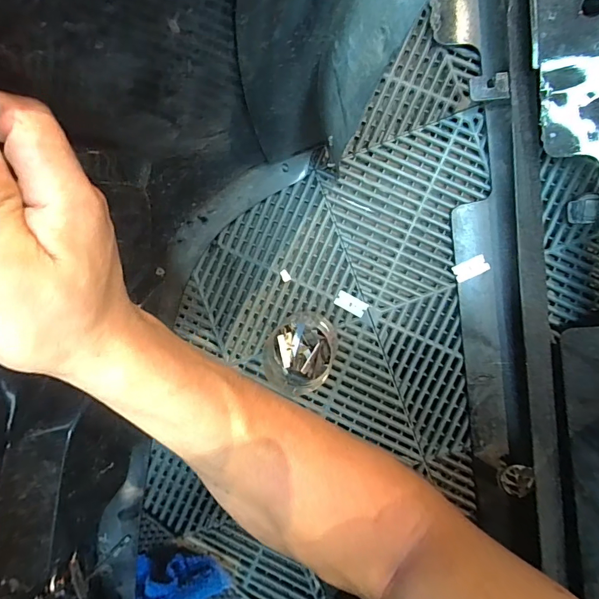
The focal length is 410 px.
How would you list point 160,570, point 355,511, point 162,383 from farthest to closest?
point 160,570 > point 355,511 > point 162,383

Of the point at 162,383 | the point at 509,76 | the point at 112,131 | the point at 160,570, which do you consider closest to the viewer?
the point at 162,383

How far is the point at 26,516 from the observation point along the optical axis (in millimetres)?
376

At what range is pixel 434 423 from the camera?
538 mm

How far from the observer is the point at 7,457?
1.190 ft

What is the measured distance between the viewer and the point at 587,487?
487 mm

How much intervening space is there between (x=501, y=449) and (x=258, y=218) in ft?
1.374

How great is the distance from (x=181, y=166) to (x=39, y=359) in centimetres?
28.5

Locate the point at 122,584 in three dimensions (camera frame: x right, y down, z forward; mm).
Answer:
(-234, 372, 605)

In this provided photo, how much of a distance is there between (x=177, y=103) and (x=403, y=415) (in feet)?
1.452

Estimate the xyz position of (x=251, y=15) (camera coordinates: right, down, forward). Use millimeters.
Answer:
(-27, -156, 208)

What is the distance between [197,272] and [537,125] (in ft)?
1.449

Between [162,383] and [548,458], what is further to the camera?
[548,458]

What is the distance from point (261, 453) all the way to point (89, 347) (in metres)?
0.109

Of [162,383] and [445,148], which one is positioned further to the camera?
[445,148]

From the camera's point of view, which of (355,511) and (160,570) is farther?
(160,570)

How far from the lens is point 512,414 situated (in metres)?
0.506

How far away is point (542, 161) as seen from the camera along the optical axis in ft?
1.501

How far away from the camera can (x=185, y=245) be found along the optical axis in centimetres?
53.0

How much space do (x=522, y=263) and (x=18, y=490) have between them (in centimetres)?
52.7

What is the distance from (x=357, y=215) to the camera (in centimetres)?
51.0

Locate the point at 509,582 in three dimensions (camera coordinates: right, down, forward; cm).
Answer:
(10.5, 13.9, 22.0)

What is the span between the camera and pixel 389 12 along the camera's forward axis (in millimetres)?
192
